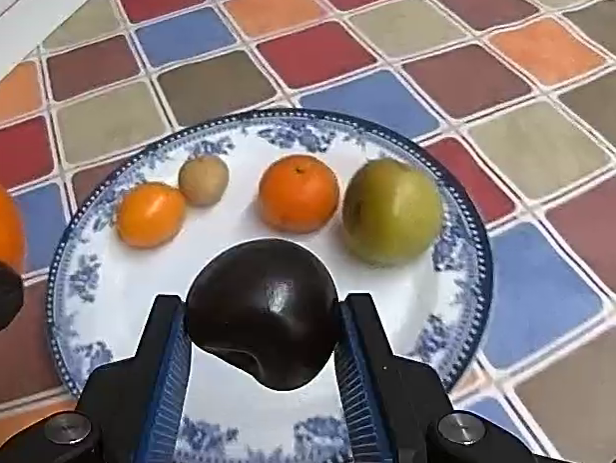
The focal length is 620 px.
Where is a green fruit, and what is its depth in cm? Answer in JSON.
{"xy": [393, 211], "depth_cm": 26.8}
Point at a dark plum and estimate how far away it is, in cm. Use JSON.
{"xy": [266, 326], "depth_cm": 10.9}
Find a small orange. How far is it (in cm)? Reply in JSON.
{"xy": [151, 214], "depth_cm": 30.7}
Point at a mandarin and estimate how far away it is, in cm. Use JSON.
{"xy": [299, 194], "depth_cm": 29.9}
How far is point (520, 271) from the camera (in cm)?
28.2
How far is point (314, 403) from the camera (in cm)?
24.3
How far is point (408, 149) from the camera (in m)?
0.33
